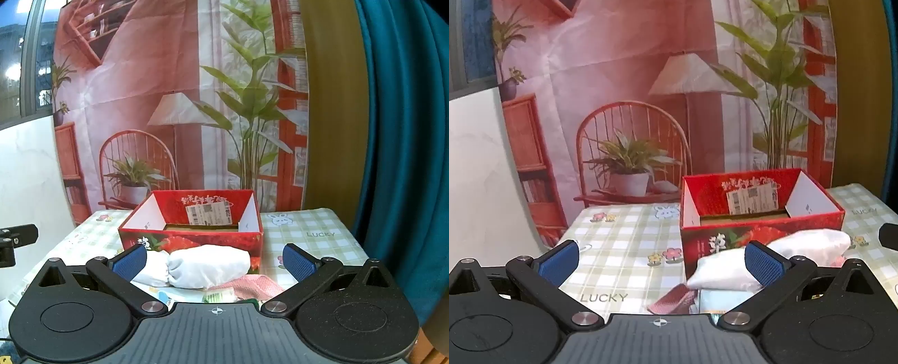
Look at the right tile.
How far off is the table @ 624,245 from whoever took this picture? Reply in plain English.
The table @ 624,245 is at a depth of 0.580 meters.
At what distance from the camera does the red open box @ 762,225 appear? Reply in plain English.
The camera depth at the red open box @ 762,225 is 0.393 meters.
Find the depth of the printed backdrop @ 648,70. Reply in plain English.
The estimated depth of the printed backdrop @ 648,70 from the camera is 0.723 meters.
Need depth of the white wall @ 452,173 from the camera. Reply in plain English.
Measured from the camera, the white wall @ 452,173 is 0.754 meters away.
